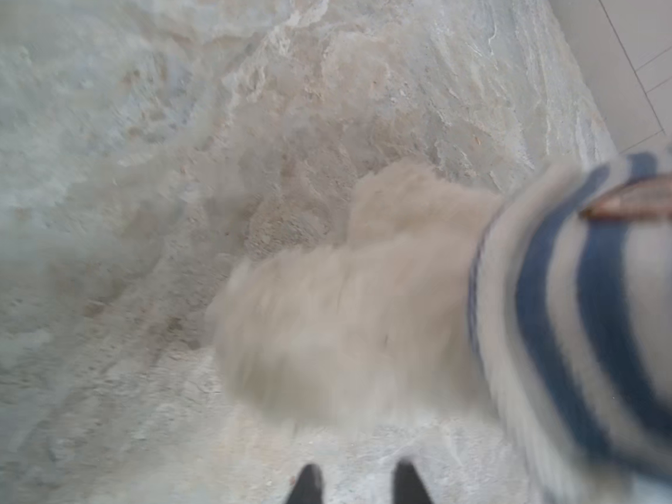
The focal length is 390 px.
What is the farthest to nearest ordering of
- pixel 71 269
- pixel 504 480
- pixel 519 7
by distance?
pixel 519 7
pixel 504 480
pixel 71 269

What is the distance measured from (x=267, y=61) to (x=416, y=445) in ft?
0.86

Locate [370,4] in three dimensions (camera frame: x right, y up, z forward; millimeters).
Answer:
(33, 217, 370)

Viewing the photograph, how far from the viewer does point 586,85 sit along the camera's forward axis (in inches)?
23.49

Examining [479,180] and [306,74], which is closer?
[306,74]

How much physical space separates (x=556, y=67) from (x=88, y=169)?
605 mm

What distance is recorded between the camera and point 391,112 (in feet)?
1.10

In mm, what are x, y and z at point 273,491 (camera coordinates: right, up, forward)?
(-31, -111, 196)

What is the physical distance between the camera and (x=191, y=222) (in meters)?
0.22

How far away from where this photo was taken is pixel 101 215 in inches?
7.83

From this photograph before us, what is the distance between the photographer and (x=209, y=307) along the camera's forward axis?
20.9 centimetres

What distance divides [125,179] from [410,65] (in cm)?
27.4

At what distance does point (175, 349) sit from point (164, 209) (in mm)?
69

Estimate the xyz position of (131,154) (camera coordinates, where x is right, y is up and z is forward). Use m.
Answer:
(-0.108, 0.048, 0.215)

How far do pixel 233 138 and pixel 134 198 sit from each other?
2.74 inches

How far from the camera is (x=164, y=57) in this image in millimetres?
245

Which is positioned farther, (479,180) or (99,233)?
(479,180)

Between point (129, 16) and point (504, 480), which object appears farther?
point (504, 480)

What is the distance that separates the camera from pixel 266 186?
0.821 ft

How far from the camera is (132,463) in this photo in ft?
0.57

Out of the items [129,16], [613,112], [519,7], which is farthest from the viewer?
[613,112]

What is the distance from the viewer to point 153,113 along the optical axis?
229 mm

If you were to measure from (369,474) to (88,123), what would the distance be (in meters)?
0.23
